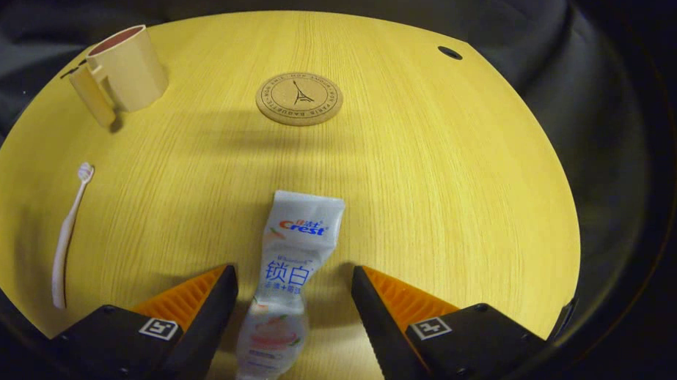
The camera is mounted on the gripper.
1. How far away from the viewer does the spot at (188, 156) sit?
A: 17.8 cm
B: 36.0 cm
A
2. The spot at (273, 158) is how far from the spot at (459, 238)?
A: 18.4 cm
B: 10.9 cm
A
3. is the spot at (348, 222) closer than 40 cm to the camera
A: Yes
B: No
A
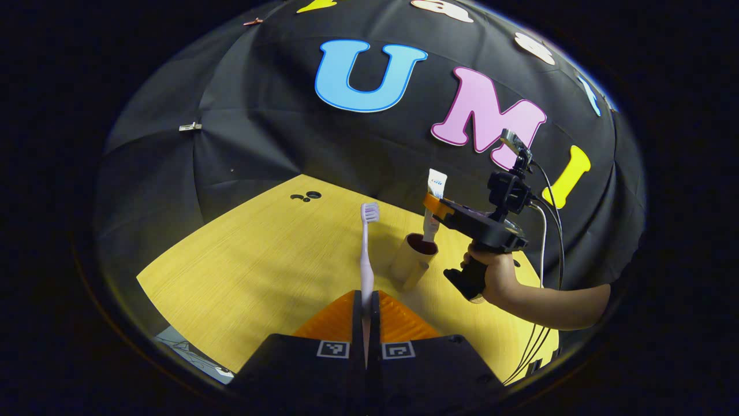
4. How far away from the viewer does the spot at (456, 280) sit?
A: 32.4 cm
B: 22.3 cm
C: 47.1 cm
B
5. The spot at (267, 311) is how far from the spot at (402, 129)?
A: 110.7 cm
B: 59.3 cm
B
6. is the spot at (476, 300) closer than 70 cm to the camera
A: Yes
B: No
A
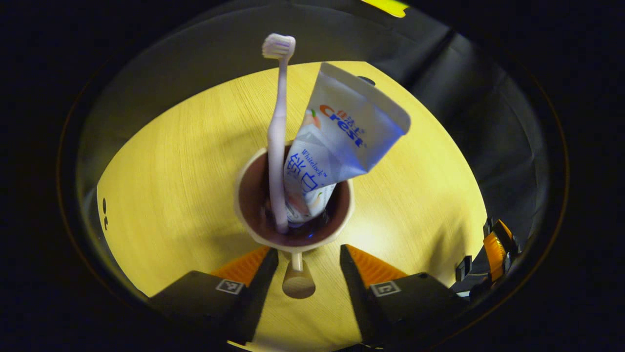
7. How far away from the viewer does the spot at (320, 250) sit?
A: 17.9 cm
B: 33.4 cm
A
8. The spot at (193, 167) is how far from the spot at (382, 216)?
A: 107.4 cm
B: 56.1 cm
C: 29.3 cm
D: 205.7 cm
C
9. is the spot at (417, 165) closer than 30 cm to the camera
A: Yes
B: No
A
